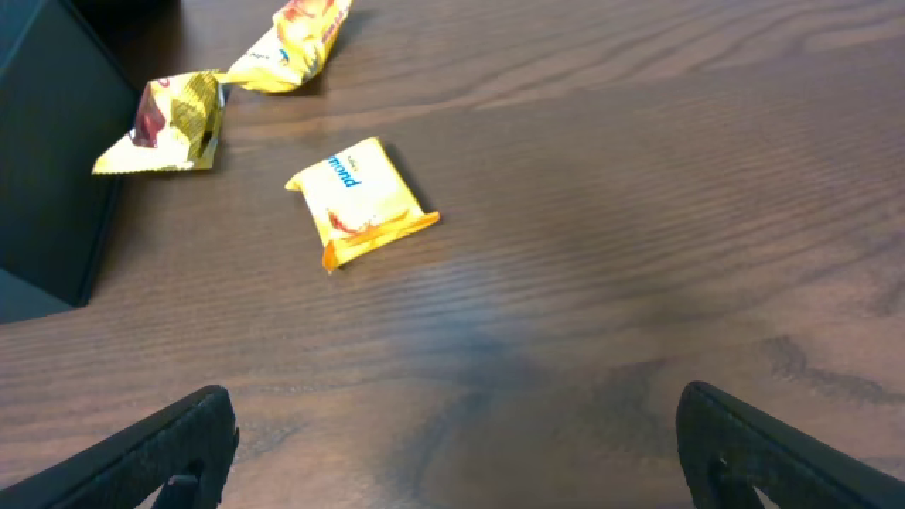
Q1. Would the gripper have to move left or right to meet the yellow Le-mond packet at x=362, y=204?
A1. Left

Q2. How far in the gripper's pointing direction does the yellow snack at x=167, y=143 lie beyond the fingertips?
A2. 0.189 m

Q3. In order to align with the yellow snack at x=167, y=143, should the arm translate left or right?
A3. Left

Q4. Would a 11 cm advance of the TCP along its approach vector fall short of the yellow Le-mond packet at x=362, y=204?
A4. Yes

